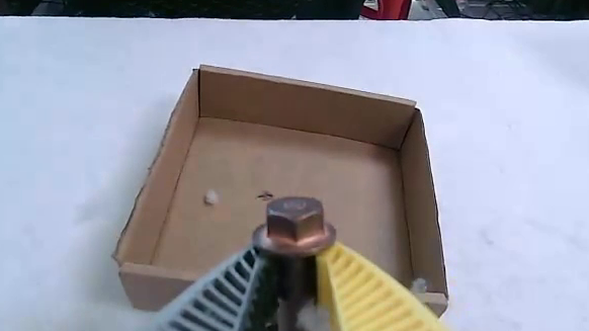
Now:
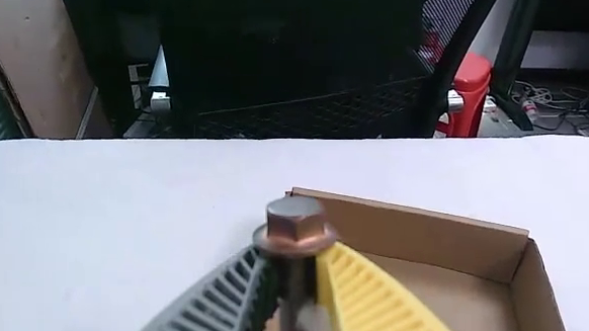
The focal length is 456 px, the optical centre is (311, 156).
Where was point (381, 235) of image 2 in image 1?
[286, 109]
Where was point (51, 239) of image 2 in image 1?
out of view
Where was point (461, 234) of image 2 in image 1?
[358, 106]
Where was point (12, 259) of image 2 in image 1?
out of view
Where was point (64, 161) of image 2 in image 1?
out of view
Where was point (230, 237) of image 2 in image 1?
[139, 113]
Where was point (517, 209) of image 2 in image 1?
[419, 87]
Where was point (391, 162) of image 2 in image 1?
[305, 43]
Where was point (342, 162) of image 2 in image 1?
[256, 42]
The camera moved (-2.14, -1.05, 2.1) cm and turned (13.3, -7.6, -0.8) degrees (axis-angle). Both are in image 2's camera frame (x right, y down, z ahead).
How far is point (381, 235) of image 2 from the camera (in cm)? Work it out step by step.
In image 1: (286, 109)
Lens distortion: small
With the camera's turn undone = (286, 109) rotated by (-13.3, 7.6, 0.8) degrees = (347, 216)
Shift in x = 347 - 381 = -34 px
Pixels from centre = 347 - 311 = 36 px
Depth = (focal length * move right - pixels from centre * move ahead) / shift = (456 * (-2.14) - 36 * 2.1) / (-34) = (-975.84 - 75.6) / (-34) = -1051.44 / (-34) = 30.9 cm
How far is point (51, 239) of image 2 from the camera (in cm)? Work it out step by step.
In image 1: out of view, so can't triangulate
Depth by eye ≈ 27.1 cm
